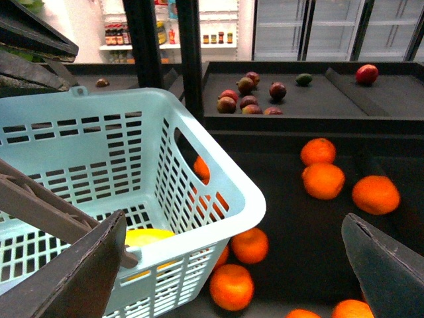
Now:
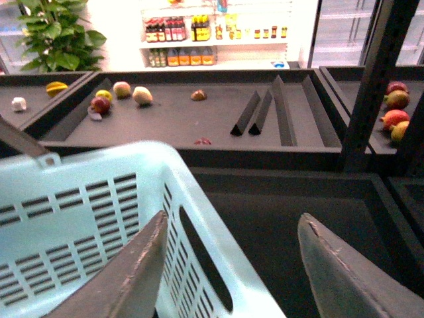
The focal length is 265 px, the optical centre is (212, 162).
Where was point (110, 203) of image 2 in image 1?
[121, 134]
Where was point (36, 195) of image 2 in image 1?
[68, 117]
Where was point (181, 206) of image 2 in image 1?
[176, 127]
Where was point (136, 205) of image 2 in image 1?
[139, 140]
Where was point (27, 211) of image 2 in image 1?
[60, 128]
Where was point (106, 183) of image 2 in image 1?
[119, 117]
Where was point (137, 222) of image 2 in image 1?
[139, 156]
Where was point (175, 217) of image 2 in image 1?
[170, 141]
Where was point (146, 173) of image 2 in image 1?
[149, 112]
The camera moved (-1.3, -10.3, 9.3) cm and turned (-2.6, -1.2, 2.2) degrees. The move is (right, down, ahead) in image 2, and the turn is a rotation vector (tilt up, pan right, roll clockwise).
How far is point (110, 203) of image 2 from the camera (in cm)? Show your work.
Same point in image 1: (121, 134)
Lens distortion: small
Without the rotation = (121, 134) rotated by (2.6, 1.2, -2.2) degrees = (125, 125)
Disparity in y = 125 - 203 = -78 px
Pixels from centre = 125 - 162 = -37 px
Depth = (focal length * move down - pixels from centre * move ahead) / disparity = (265 * (-10.3) - (-37) * 9.3) / (-78) = (-2729.5 - (-344.1)) / (-78) = -2385.4 / (-78) = 30.6 cm
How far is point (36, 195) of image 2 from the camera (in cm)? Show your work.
Same point in image 1: (68, 117)
Lens distortion: small
Without the rotation = (68, 117) rotated by (2.6, 1.2, -2.2) degrees = (72, 111)
Disparity in y = 111 - 195 = -84 px
Pixels from centre = 111 - 162 = -51 px
Depth = (focal length * move down - pixels from centre * move ahead) / disparity = (265 * (-10.3) - (-51) * 9.3) / (-84) = (-2729.5 - (-474.3)) / (-84) = -2255.2 / (-84) = 26.8 cm
